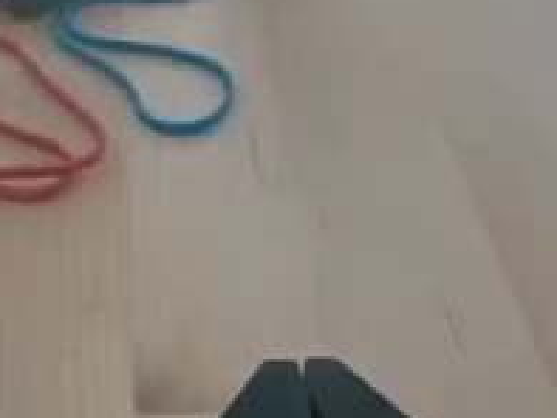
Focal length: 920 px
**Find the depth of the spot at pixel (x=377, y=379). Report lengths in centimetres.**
The spot at pixel (x=377, y=379) sits about 20.6 cm away.

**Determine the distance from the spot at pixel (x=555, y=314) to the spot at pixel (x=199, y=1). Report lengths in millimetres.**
Close to 172 mm.

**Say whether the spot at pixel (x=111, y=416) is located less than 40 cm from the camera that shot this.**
Yes

